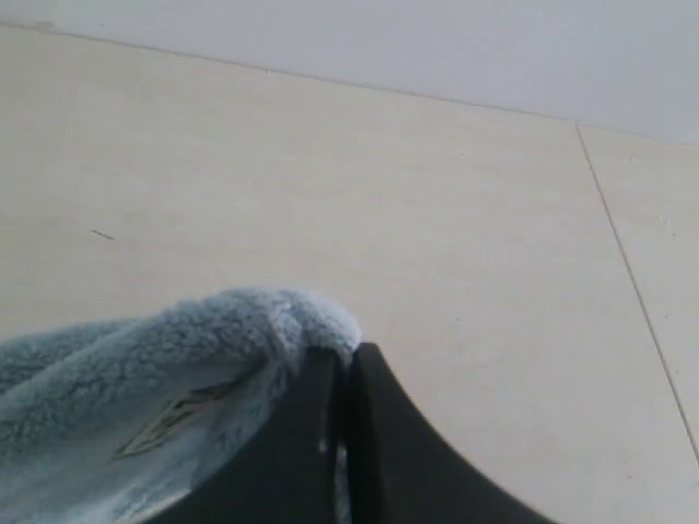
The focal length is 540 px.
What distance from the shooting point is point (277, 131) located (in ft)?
1.78

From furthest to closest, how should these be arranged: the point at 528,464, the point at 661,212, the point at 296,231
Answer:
the point at 661,212
the point at 296,231
the point at 528,464

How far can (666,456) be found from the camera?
0.42 meters

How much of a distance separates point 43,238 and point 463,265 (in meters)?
0.35

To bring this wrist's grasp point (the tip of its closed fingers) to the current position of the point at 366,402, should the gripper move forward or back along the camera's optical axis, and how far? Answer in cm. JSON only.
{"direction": "back", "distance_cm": 2.9}

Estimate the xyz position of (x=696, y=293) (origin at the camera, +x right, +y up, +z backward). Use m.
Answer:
(0.343, -0.053, -0.535)

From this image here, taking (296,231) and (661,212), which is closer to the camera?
(296,231)

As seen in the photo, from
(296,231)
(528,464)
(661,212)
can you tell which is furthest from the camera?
(661,212)

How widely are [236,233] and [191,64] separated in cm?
22.3

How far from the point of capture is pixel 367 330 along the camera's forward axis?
0.43 metres

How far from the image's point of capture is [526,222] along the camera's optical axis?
54.5cm

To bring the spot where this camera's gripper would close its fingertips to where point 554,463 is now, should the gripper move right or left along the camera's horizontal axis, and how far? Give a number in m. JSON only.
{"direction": "right", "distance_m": 0.154}

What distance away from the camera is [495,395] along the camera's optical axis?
425mm

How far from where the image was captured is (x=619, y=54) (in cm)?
56.9

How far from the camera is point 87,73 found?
0.53 metres

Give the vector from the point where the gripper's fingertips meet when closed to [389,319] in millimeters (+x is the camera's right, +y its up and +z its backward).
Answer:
(35, -34, -323)

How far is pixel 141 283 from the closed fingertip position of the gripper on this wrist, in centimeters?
33.3

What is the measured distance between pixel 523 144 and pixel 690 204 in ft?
0.65

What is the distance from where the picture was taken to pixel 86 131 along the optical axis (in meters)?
0.49

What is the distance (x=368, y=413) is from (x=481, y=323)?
39.2 cm

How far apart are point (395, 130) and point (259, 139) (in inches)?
5.90

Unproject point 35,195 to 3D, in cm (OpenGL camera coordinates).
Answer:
(-25.2, 3.5, -43.8)

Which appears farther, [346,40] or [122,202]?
[346,40]

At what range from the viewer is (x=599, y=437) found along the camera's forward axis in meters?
0.42

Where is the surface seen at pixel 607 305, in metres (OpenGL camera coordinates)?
(0.241, -0.061, -0.503)

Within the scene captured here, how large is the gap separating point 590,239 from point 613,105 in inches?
7.42

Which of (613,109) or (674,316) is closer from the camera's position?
(674,316)
